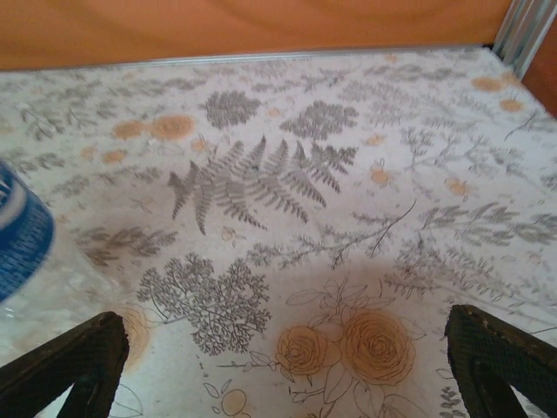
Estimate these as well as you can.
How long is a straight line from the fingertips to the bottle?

~14.2 centimeters

